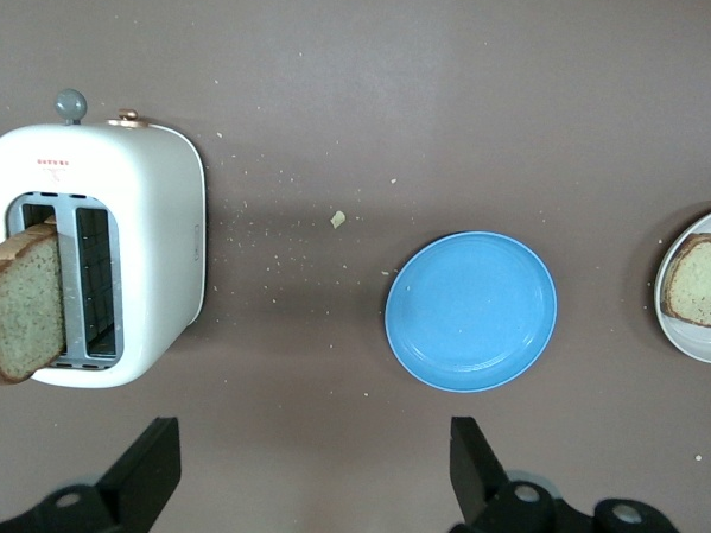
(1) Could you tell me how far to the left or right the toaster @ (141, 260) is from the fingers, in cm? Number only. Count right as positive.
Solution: -15.3
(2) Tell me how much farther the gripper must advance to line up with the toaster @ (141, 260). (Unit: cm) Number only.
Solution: 20.6
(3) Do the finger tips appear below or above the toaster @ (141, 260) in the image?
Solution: below
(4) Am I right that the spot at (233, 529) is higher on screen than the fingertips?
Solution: no
